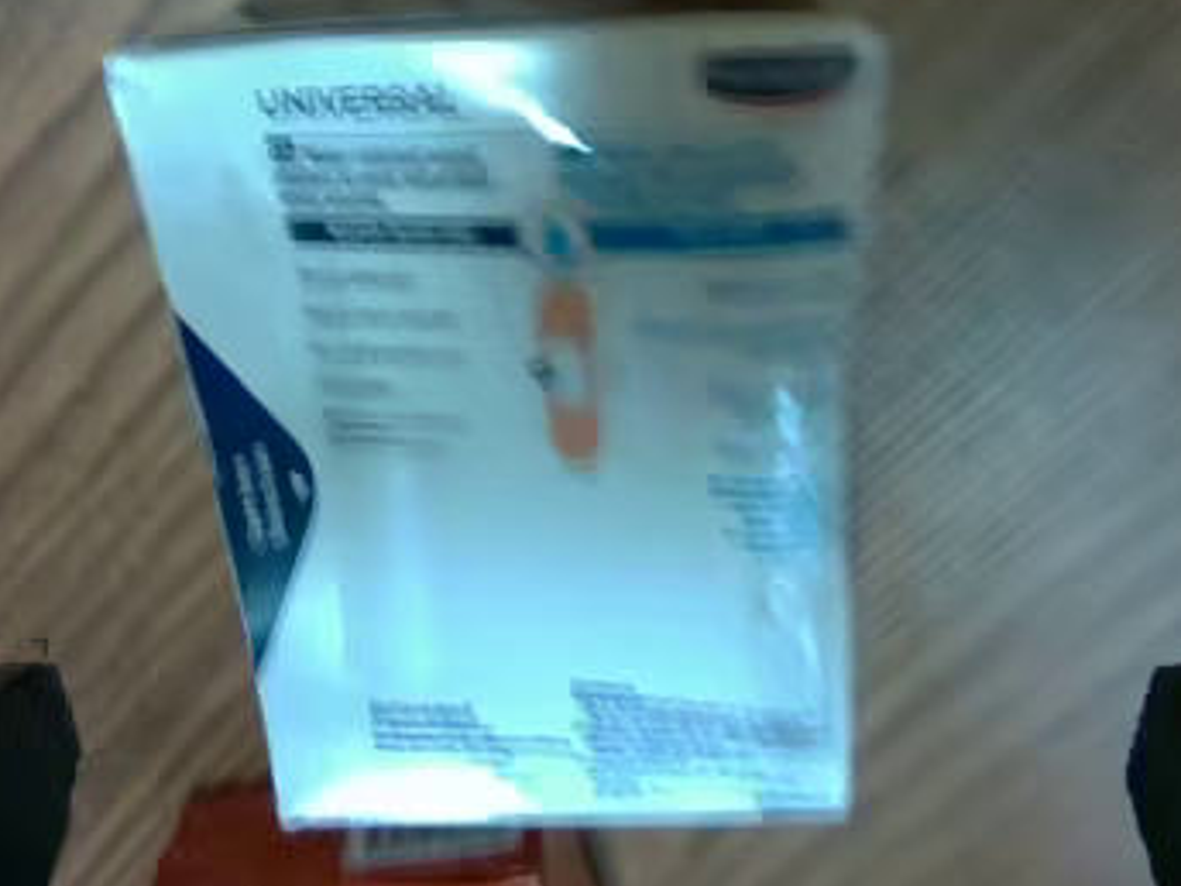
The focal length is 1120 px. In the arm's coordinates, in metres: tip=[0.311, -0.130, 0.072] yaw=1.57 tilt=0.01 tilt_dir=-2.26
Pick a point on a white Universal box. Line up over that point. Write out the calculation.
White Universal box: pixel (526, 393)
Going straight down, the gripper lands at: (591, 472)
Error right in the image ≈ -0.008 m
Error up in the image ≈ 0.010 m
Image right, in the arm's axes = (cos(yaw), sin(yaw)) = (cos(1.57), sin(1.57)) = (0.001, 1.000)
Image up, in the arm's axes = (-sin(yaw), cos(yaw)) = (-1.000, 0.001)
Move = error right × image right + error up × image up = -0.008 × (0.001, 1.000) + 0.010 × (-1.000, 0.001) = (-0.010, -0.008) m
Goal = tip + move = (0.311, -0.130) + (-0.010, -0.008) = (0.301, -0.138) m
Length of the move = √((-0.010)² + (-0.008)²) = 0.013 m
Lined up to begin with (within 0.02 m)? 0.013 < 0.02, so yes
